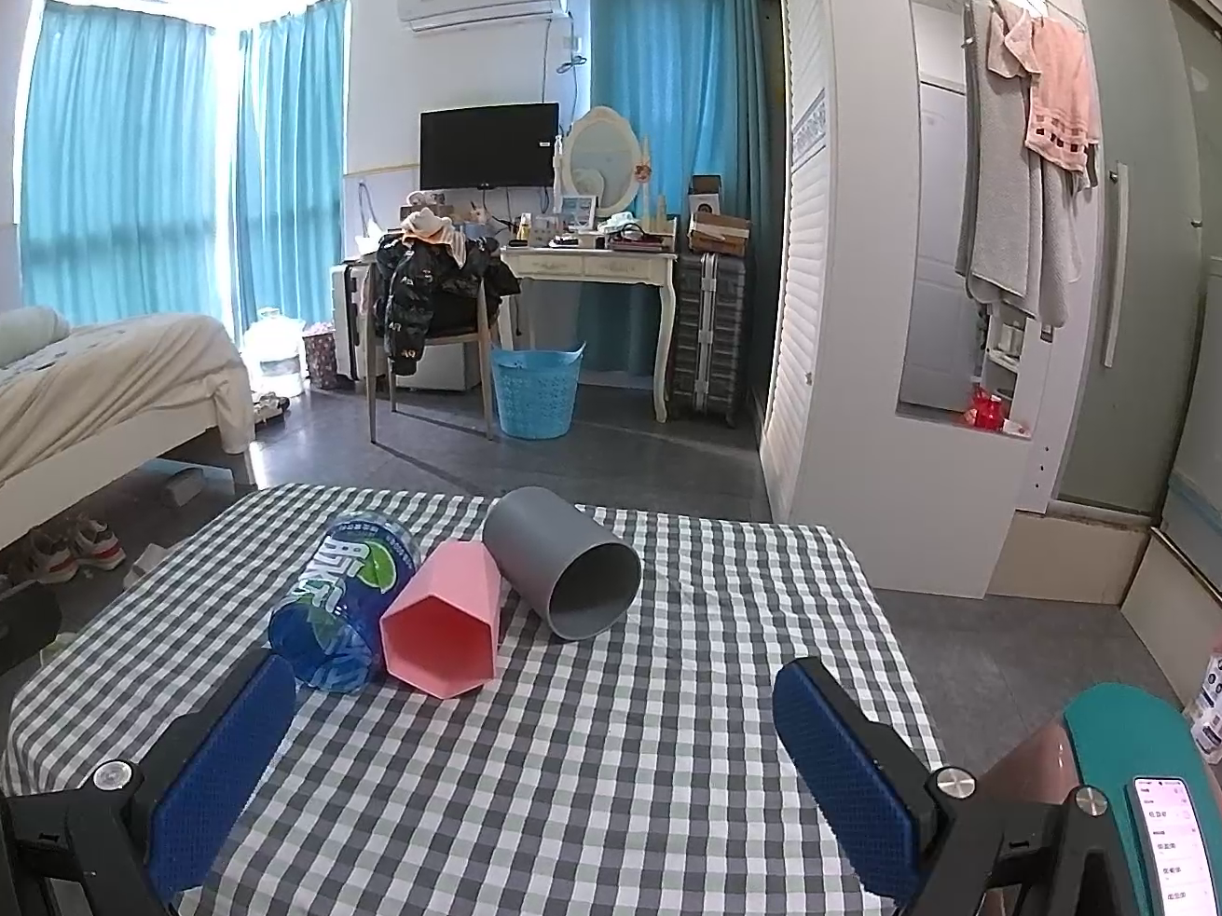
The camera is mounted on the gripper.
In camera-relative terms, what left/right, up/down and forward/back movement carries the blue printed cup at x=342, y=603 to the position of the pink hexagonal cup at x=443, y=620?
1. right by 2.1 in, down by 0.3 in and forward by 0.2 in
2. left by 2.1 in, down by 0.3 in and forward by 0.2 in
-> 1
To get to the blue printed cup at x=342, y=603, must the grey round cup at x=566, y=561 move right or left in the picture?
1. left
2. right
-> 1
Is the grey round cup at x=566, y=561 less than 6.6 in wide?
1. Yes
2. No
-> 1
